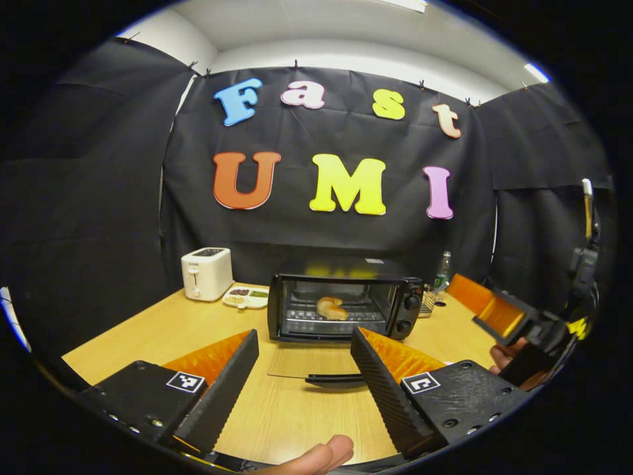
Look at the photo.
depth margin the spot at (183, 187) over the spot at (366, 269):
12.7 inches
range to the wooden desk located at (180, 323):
15.7 inches
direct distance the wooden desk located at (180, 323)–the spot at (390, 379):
20.5 inches
